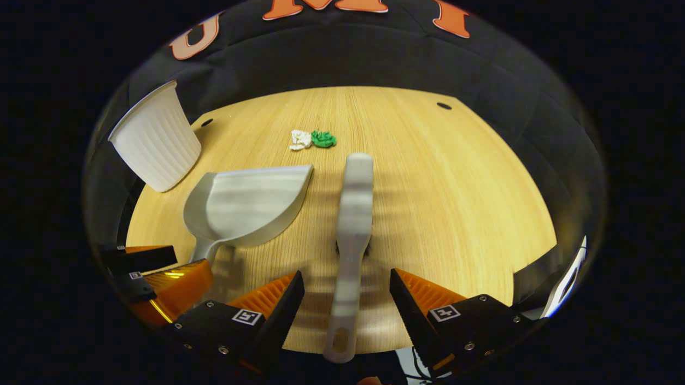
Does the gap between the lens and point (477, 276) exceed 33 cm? no
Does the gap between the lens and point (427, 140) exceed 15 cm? yes
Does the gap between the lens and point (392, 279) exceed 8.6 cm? yes
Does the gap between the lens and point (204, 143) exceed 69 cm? no
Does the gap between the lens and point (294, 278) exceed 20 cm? no
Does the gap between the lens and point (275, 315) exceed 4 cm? yes
